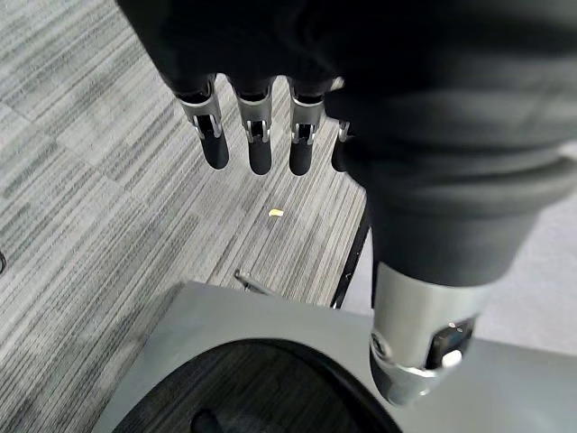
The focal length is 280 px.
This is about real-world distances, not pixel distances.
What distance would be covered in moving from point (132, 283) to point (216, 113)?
1.722ft

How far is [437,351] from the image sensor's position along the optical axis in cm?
7.2

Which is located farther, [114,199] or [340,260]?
[340,260]

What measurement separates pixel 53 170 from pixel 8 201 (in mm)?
81

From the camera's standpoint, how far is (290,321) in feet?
1.160

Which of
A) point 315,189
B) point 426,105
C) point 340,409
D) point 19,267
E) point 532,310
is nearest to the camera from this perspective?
point 426,105

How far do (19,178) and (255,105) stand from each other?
1.718ft

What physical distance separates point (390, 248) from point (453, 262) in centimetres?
1.3

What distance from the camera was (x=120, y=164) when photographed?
0.552 metres

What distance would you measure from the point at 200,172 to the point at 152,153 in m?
0.107

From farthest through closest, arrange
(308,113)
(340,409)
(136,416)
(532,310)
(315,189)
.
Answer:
(315,189)
(532,310)
(136,416)
(340,409)
(308,113)

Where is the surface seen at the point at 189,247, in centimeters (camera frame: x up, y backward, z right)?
(-3.1, -64.0, -23.9)

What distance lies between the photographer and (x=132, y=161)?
22.30 inches

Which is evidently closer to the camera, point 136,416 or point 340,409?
point 340,409

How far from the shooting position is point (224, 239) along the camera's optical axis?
702 millimetres

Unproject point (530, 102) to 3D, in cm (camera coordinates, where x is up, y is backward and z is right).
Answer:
(2.0, -4.2, 3.6)

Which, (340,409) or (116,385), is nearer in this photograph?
(340,409)

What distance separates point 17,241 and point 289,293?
1.988 ft

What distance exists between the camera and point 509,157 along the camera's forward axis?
0.048 meters

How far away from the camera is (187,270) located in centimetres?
63.5

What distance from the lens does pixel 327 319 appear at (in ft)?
1.059

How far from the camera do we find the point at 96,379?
514 millimetres

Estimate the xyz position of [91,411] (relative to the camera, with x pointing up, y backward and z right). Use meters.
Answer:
(-0.320, -0.506, -0.366)
